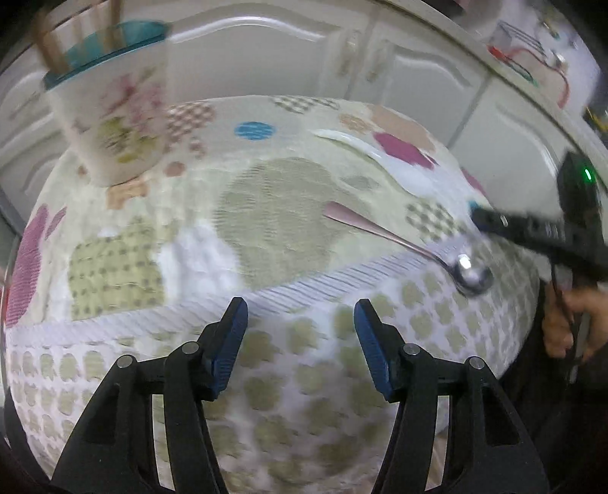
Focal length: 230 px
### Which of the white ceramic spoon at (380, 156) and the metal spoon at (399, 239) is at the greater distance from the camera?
white ceramic spoon

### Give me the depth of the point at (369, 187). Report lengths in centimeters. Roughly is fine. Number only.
20

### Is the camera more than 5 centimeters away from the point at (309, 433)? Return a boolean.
true

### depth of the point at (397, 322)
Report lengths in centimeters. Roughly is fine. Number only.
13

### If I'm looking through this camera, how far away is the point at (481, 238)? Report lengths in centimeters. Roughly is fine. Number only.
20

